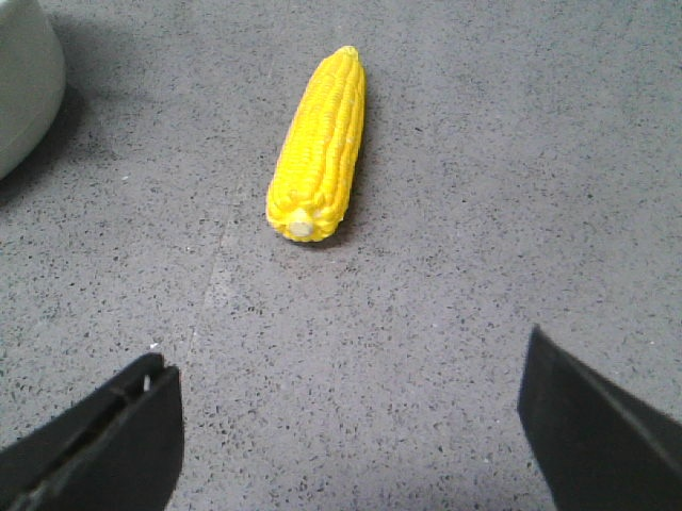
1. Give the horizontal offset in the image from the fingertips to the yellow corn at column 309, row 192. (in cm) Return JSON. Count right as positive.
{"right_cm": -2.0}
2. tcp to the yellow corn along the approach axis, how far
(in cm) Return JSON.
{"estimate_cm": 18.8}
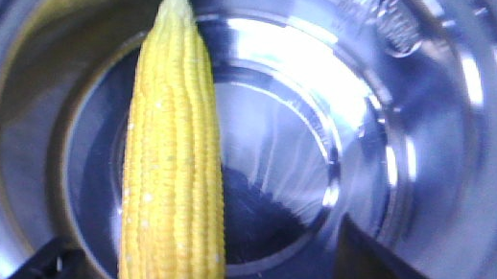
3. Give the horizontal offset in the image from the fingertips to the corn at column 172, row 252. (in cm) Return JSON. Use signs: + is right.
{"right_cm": -1.4}
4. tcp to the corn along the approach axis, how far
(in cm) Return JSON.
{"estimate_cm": 7.3}
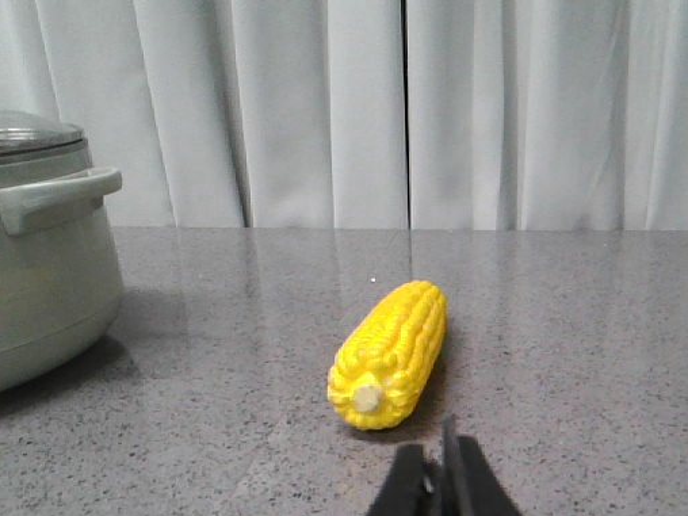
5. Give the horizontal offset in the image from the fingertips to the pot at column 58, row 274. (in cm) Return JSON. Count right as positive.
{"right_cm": -21.5}
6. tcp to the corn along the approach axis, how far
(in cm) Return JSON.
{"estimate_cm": 19.3}
